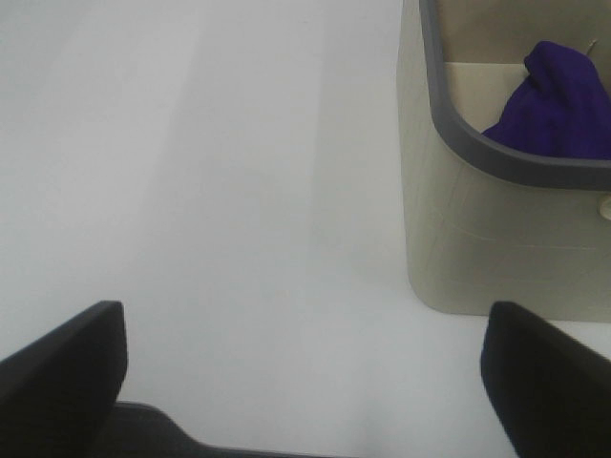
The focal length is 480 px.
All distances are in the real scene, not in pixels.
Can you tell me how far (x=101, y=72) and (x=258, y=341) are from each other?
1.276ft

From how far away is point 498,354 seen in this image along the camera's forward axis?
0.111 metres

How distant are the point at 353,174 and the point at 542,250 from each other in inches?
8.77

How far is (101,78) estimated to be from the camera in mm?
566

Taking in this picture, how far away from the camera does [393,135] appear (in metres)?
0.501

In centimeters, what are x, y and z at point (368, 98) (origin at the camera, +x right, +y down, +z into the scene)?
(6.9, -12.7, 53.3)

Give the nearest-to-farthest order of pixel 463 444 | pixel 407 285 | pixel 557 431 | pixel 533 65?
pixel 557 431 < pixel 463 444 < pixel 407 285 < pixel 533 65

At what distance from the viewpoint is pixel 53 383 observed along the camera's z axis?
8.4cm

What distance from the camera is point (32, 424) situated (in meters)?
0.077

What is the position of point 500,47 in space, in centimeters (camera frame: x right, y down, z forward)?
(22.2, -18.8, 54.8)

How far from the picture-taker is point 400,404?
351 mm

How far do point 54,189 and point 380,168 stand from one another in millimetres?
323

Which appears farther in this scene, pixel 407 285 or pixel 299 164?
pixel 299 164

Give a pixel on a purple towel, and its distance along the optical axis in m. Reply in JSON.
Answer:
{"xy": [562, 109], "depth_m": 0.439}

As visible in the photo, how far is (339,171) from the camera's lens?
1.566 ft

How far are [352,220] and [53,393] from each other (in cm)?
37.1

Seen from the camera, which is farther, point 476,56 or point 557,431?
point 476,56

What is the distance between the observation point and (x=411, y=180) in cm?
41.3
